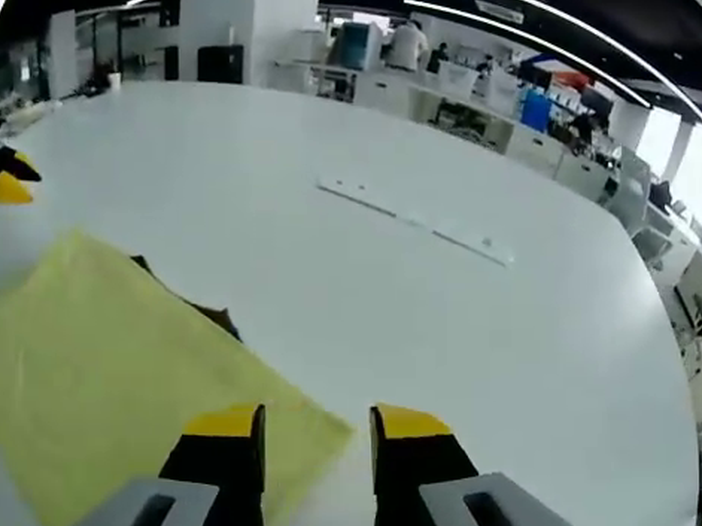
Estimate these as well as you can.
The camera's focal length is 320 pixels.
From the viewpoint of this photo, the point at x=118, y=277 is 24.0 cm away.
From the viewpoint of this photo, the point at x=97, y=495 is 10.5 cm away.
Between the point at x=111, y=426 and the point at x=313, y=63, the one that comes first in depth is the point at x=111, y=426.
Along the camera's viewing axis, the point at x=325, y=60 is 218.5 cm out.
The vector from the point at x=573, y=194 to the point at x=118, y=277 has a length of 103.5 cm.
The point at x=178, y=178 has a depth from the camera of 41.6 cm.
